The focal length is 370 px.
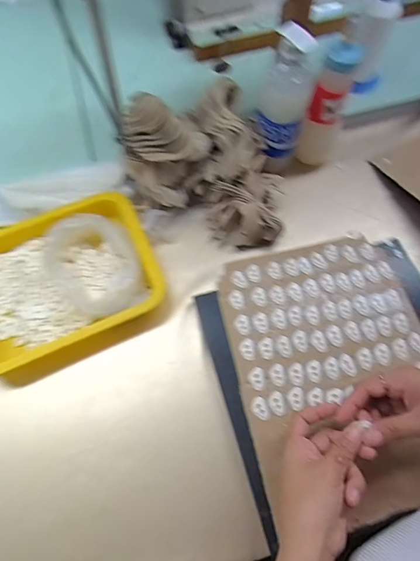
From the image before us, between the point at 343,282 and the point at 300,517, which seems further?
the point at 343,282

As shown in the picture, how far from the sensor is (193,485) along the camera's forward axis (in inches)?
16.41

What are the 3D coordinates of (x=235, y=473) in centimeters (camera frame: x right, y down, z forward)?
(2.9, 21.7, 41.3)

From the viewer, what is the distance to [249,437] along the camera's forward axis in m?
0.41

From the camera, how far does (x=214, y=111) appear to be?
0.50 meters

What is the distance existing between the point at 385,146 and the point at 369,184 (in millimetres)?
89

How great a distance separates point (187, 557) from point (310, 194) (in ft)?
1.63

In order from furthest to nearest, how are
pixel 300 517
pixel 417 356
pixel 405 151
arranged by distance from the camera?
pixel 405 151 > pixel 417 356 > pixel 300 517

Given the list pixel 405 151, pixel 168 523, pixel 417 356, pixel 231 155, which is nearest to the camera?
pixel 168 523

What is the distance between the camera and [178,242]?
1.764 ft

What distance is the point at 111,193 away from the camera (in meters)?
0.52

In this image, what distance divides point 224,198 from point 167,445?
13.28 inches

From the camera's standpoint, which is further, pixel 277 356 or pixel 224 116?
pixel 224 116

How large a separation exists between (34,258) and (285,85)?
1.349ft

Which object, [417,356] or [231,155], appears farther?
[231,155]

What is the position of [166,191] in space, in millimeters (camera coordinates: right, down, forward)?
(-62, -127, 521)

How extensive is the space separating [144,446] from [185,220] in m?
0.31

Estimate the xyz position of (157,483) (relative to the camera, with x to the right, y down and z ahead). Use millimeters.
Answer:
(-60, 232, 420)

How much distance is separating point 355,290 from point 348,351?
0.08m

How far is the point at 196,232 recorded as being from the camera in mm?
551

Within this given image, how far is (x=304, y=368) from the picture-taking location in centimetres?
44.0

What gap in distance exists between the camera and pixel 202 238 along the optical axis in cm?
54.7

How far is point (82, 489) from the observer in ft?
1.38
